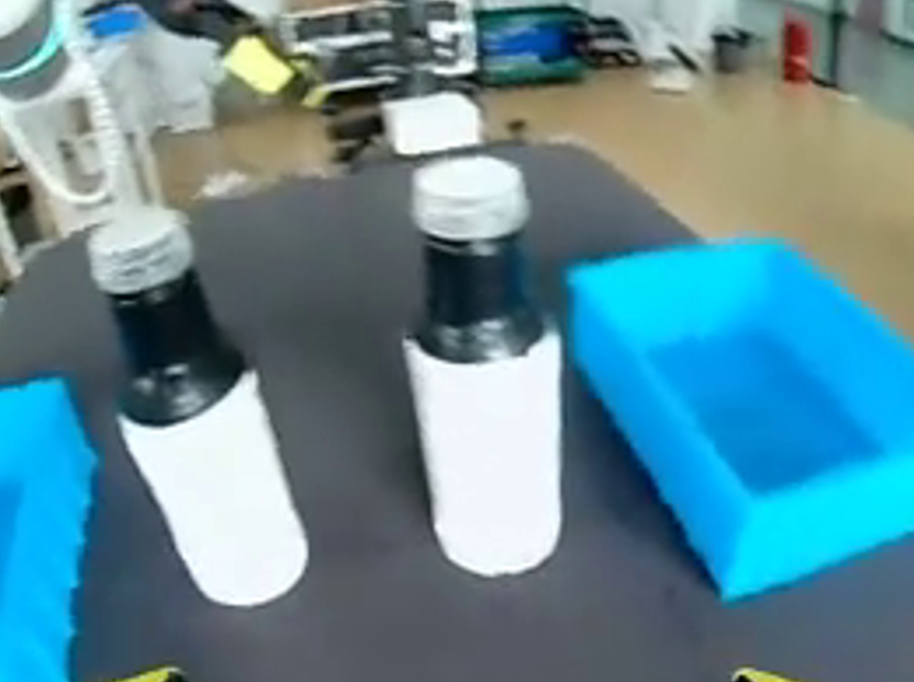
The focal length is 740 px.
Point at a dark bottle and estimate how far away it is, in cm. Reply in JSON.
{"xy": [176, 351], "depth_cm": 27.6}
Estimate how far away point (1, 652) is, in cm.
25.2
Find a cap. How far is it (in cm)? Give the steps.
Pixel: (467, 201)
Edge pixels: (414, 197), (527, 197)
Apparent span = 527 − 414 = 113 px
Real span ≈ 4.2 cm
Depth = focal length × real span ÷ apparent span = 740 × 4.2 ÷ 113 = 27.5 cm
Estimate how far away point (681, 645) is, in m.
0.339
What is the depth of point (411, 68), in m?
2.489
